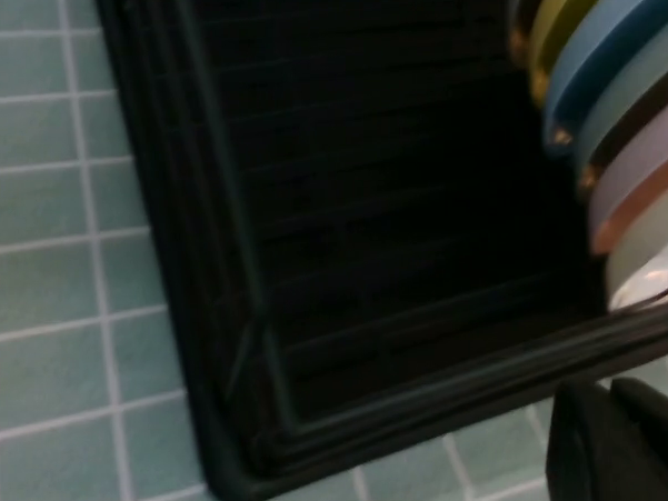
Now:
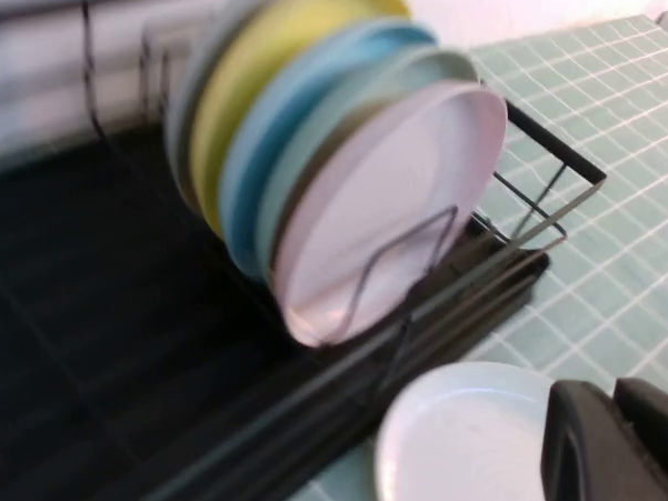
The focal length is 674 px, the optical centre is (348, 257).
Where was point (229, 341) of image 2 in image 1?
[492, 229]
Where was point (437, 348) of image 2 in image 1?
out of view
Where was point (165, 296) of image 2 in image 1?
[436, 157]
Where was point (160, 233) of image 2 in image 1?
[445, 88]
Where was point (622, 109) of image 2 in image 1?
out of view
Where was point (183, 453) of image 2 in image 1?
[424, 330]
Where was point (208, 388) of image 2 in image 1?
[461, 271]
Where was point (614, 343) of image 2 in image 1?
out of view
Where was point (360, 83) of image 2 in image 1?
out of view
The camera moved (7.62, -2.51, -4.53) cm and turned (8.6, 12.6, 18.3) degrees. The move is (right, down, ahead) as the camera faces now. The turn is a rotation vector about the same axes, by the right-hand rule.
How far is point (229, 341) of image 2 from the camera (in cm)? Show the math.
In image 1: (492, 229)
Lens distortion: small
With the camera's turn undone = (492, 229) rotated by (-8.6, -12.6, -18.3) degrees = (344, 309)
Disparity in x = 344 - 229 = 115 px
Pixels from centre = 344 - 348 = -4 px
Depth = (focal length · move right - pixels from centre · move ahead) / disparity = (674 · 7.62 - (-4) · (-4.53)) / 115 = (5135.88 - 18.12) / 115 = 5117.76 / 115 = 44.5 cm
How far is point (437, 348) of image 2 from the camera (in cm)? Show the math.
In image 1: out of view, so can't triangulate
Estimated depth ≈ 48.4 cm
